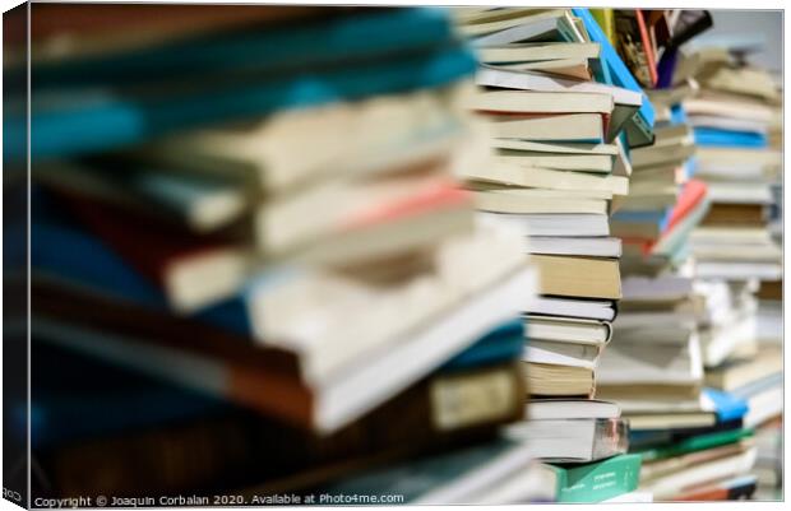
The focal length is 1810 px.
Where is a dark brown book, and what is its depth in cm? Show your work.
Position in the image: (287, 446)
Edges: (50, 481), (521, 404)
Span in the image = √((521 − 50)² + (481 − 404)²) = 477 px
Actual span ≈ 24.3 cm
Distance from the camera = focal length × actual span / span in the image = 1810 × 24.3 / 477 = 92.2 cm
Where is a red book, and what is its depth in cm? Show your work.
Position in the image: (167, 251)
Edges: (58, 195), (239, 284)
Span in the image = √((239 − 58)² + (284 − 195)²) = 202 px
Actual span ≈ 9.2 cm
Distance from the camera = focal length × actual span / span in the image = 1810 × 9.2 / 202 = 82.4 cm
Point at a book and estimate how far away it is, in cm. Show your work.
Position in the image: (250, 374)
Edges: (40, 328), (514, 309)
Span in the image = √((514 − 40)² + (328 − 309)²) = 474 px
Actual span ≈ 22.9 cm
Distance from the camera = focal length × actual span / span in the image = 1810 × 22.9 / 474 = 87.4 cm
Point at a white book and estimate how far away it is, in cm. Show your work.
Position in the image: (342, 385)
Edges: (47, 339), (514, 312)
Span in the image = √((514 − 47)² + (339 − 312)²) = 468 px
Actual span ≈ 22.9 cm
Distance from the camera = focal length × actual span / span in the image = 1810 × 22.9 / 468 = 88.6 cm
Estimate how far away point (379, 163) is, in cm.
86.8
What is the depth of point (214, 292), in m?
0.82
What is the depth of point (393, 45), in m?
0.87
